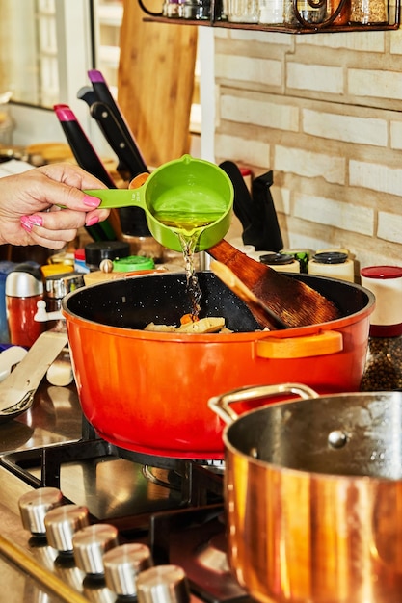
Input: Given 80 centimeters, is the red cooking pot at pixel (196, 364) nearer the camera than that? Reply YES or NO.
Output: NO
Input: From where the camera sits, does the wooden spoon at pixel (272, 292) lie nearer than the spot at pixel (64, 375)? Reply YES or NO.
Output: YES
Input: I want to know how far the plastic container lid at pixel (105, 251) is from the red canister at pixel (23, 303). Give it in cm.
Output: 12 centimeters
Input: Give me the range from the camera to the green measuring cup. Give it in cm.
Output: 163 centimeters
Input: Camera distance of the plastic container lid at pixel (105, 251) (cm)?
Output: 192 centimeters
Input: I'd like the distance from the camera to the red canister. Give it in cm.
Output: 189 centimeters
